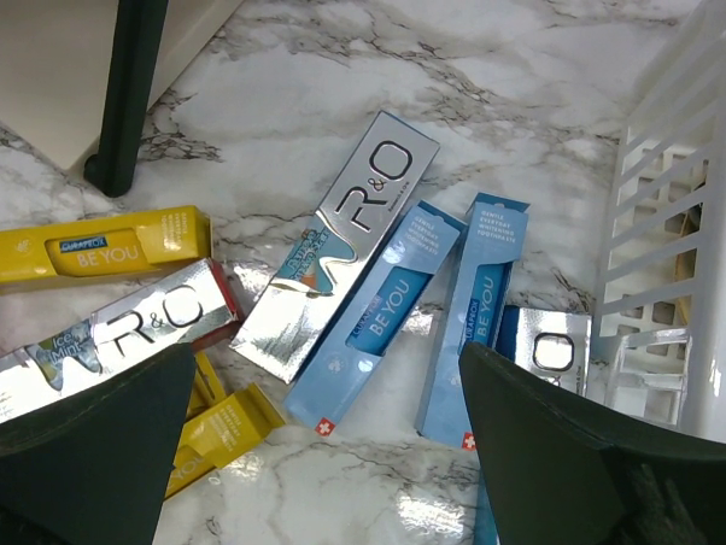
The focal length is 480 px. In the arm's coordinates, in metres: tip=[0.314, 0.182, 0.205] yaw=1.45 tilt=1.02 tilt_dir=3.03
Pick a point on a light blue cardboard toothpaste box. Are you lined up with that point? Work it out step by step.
Light blue cardboard toothpaste box: pixel (349, 355)
Going straight down, the gripper lands at: (339, 360)
Offset right in the image ≈ 0.007 m
Offset up in the image ≈ 0.003 m
Image right, in the arm's axes = (cos(yaw), sin(yaw)) = (cos(1.45), sin(1.45)) = (0.121, 0.993)
Image up, in the arm's axes = (-sin(yaw), cos(yaw)) = (-0.993, 0.121)
Move = offset right × image right + offset up × image up = 0.007 × (0.121, 0.993) + 0.003 × (-0.993, 0.121) = (-0.002, 0.007) m
Target = tip + move = (0.314, 0.182) + (-0.002, 0.007) = (0.312, 0.189) m
Length of the move = √((-0.002)² + 0.007²) = 0.007 m
Lined up (within 0.02 m)? 0.007 < 0.02, so yes
